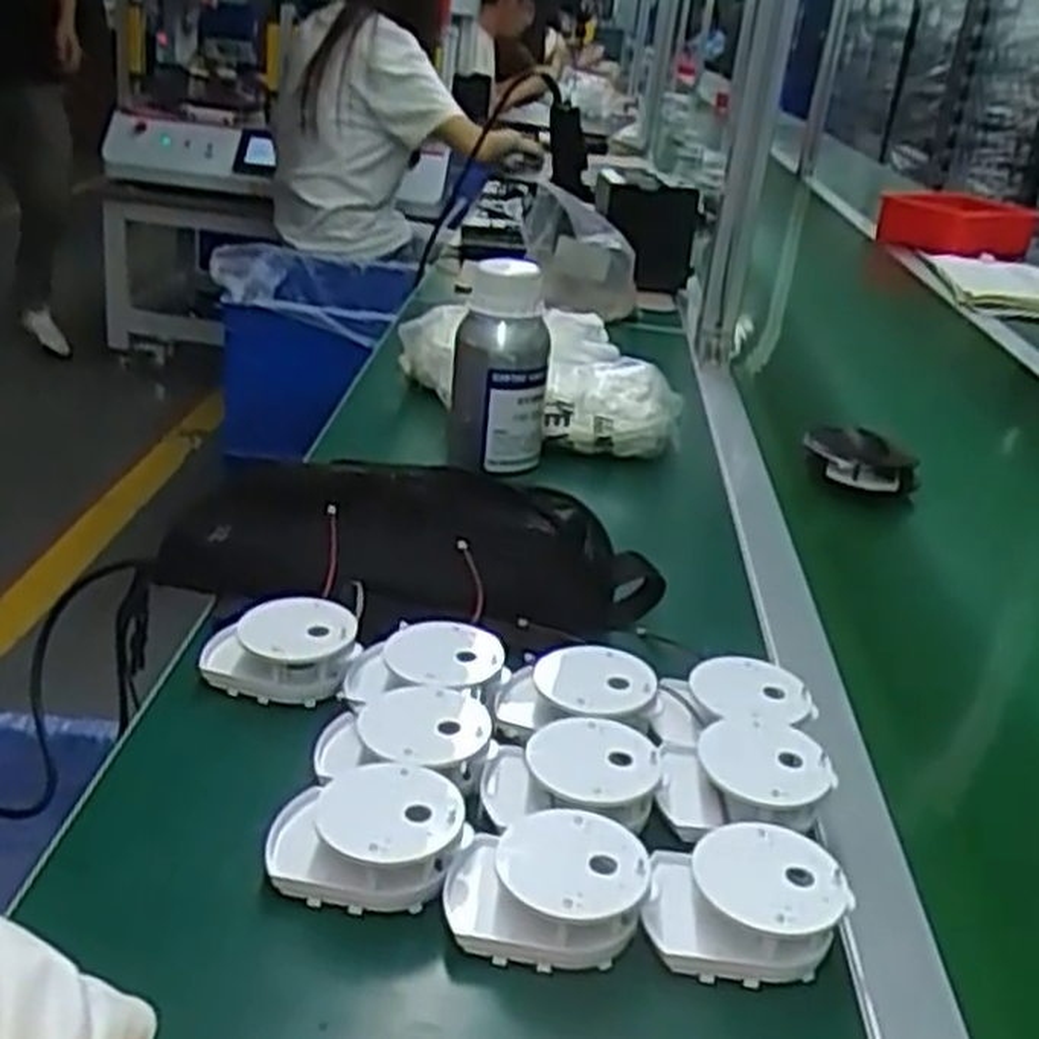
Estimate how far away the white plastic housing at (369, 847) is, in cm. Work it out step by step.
Edge pixels: (267, 837), (473, 835)
Actual span ~ 9.2 cm
Apparent span = sqrt((473 - 267)**2 + (837 - 835)**2) = 206 px
Focal length ~ 1110 px
Distance = focal length * actual span / apparent span = 1110 * 9.2 / 206 = 49.6 cm
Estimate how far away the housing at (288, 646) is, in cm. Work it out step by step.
Edge pixels: (200, 652), (359, 652)
Actual span ~ 9.0 cm
Apparent span = 359 - 200 = 159 px
Distance = focal length * actual span / apparent span = 1110 * 9.0 / 159 = 62.8 cm
